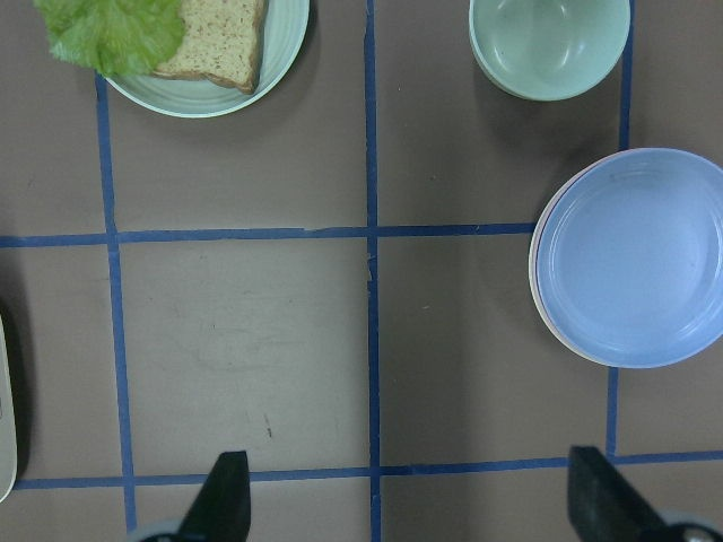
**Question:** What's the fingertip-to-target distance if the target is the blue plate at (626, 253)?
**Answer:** 0.426 metres.

